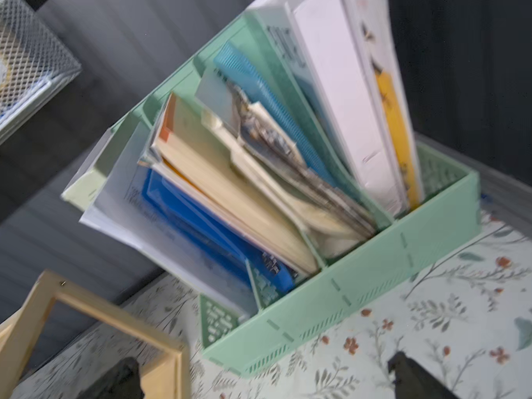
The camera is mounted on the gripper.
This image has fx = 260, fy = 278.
43 centimetres forward along the gripper axis — would that still leave it short of the file organizer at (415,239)? no
How far to the side of the end effector does the file organizer lie? Use a full sentence. Compared with the fingertips, the file organizer sits off to the side by 15.6 centimetres to the right.
